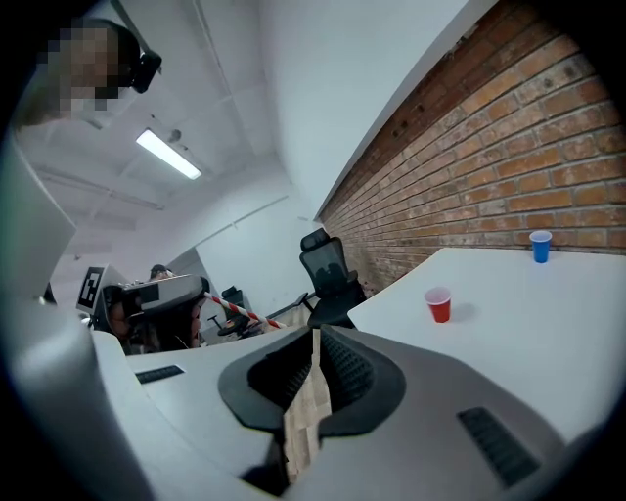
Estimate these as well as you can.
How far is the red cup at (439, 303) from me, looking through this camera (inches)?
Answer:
The red cup at (439, 303) sits about 11.3in away.
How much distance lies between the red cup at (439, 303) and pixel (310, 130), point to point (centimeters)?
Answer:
It comes to 145.1cm.
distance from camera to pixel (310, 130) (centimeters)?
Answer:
It's 107.8cm away.
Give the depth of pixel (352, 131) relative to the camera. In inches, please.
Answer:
Approximately 26.6in.
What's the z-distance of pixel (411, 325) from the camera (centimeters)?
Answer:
Its depth is about 36.0cm.
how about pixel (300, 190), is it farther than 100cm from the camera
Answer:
Yes
